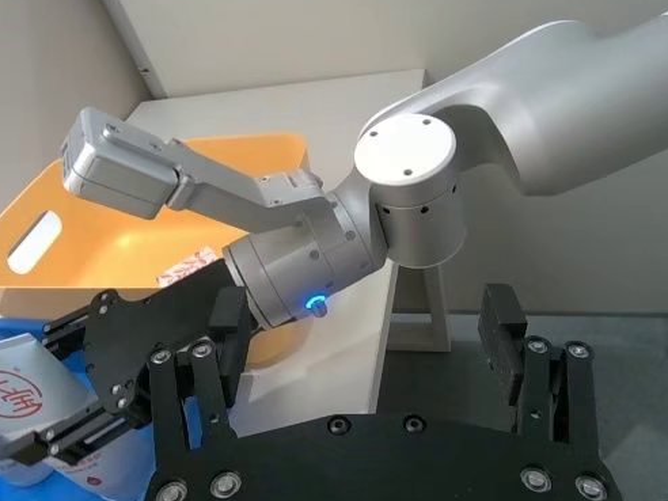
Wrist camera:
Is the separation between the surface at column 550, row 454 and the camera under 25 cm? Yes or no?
yes

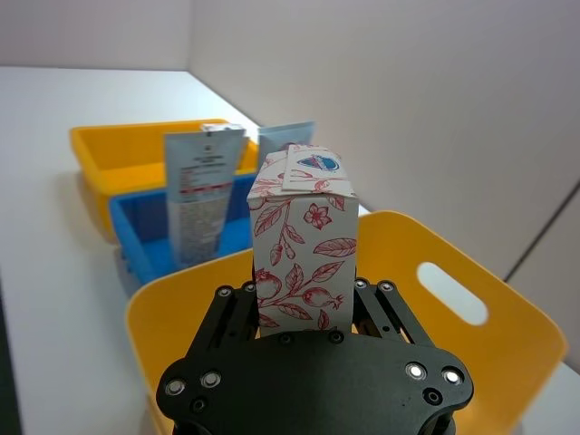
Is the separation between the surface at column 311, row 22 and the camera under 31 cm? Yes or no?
no

